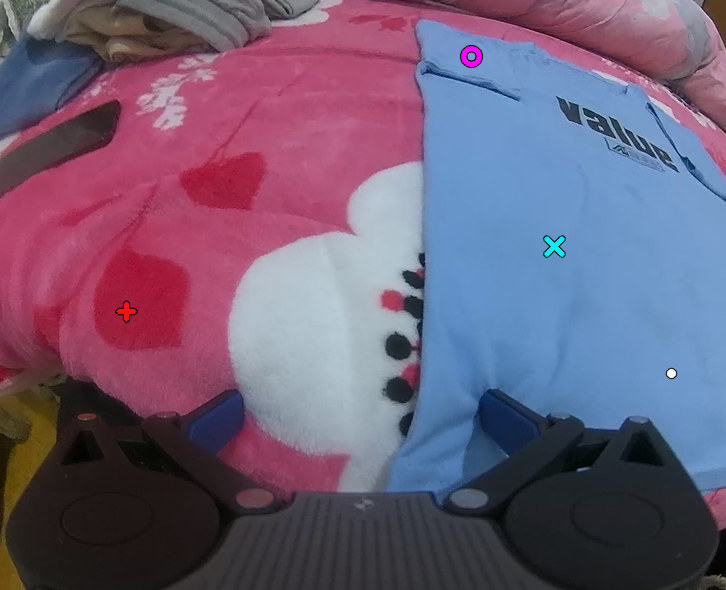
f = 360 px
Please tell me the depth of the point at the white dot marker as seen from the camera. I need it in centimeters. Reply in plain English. Approximately 15.0 centimetres.
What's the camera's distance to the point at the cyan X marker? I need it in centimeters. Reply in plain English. The camera is 18.9 centimetres from the point at the cyan X marker.
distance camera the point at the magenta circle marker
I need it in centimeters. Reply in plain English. Its depth is about 33.3 centimetres.
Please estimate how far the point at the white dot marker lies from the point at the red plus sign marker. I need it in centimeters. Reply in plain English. 28.2 centimetres
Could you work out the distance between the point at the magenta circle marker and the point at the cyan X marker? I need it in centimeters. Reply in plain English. That's roughly 28.1 centimetres.
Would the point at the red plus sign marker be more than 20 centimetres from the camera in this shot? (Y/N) N.
